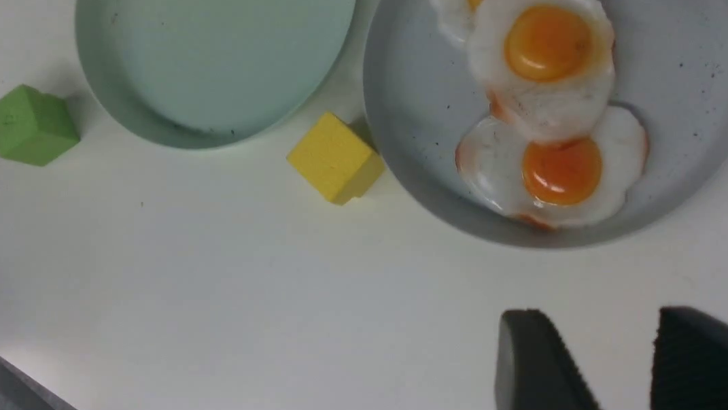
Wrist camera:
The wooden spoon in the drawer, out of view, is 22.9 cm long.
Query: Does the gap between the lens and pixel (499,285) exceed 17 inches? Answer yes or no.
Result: No
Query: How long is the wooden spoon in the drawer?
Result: The wooden spoon in the drawer is 22.9 cm long.
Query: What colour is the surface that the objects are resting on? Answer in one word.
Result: White
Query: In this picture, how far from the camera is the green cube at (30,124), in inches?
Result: 15 inches
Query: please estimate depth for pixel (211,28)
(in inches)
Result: 15 inches
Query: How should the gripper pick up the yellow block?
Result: Grip two opposite sides gently
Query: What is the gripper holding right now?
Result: Nothing
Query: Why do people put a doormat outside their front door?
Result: To wipe dirt off shoes
